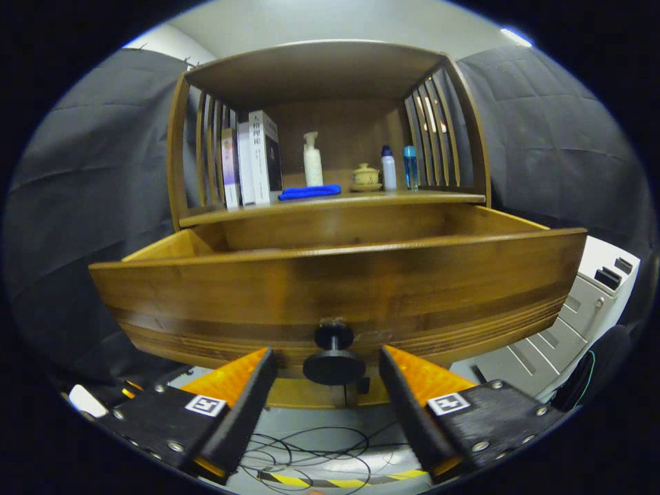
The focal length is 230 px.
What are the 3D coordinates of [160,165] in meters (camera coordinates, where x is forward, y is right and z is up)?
(0.739, -0.764, 0.442)

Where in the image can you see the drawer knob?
(333,356)

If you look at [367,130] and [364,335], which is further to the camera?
[367,130]

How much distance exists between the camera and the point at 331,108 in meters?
0.578

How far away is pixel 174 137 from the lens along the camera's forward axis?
28.0 centimetres

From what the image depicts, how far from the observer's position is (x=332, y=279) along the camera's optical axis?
14.2 cm

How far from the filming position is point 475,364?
2.210 ft

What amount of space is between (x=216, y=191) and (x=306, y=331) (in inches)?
18.01

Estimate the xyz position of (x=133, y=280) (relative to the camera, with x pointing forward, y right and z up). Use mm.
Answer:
(151, -189, -34)

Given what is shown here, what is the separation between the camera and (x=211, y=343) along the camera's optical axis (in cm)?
16.7

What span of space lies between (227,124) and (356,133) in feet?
1.246

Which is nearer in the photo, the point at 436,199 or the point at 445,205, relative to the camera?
the point at 436,199

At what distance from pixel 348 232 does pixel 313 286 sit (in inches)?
12.44

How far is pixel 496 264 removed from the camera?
0.137 meters

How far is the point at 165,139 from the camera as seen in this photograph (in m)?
0.732

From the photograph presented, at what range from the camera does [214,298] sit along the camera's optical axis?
0.151 metres

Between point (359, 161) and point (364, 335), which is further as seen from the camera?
point (359, 161)

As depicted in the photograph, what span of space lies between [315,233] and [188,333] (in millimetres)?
328
